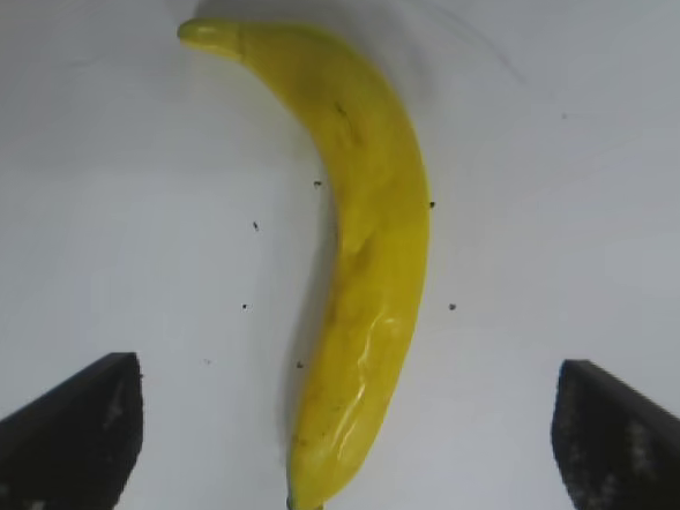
the banana at <364, 269> range from camera ... 208 millimeters
the surface at <72, 182> distance to camera ... 232 millimeters
camera-to-surface at <135, 272> distance ... 237 millimeters
the surface at <480, 50> range from camera ... 235 millimeters
sensor-to-surface at <589, 267> distance ... 247 millimeters
estimated depth of the surface at <98, 199> ... 233 millimeters
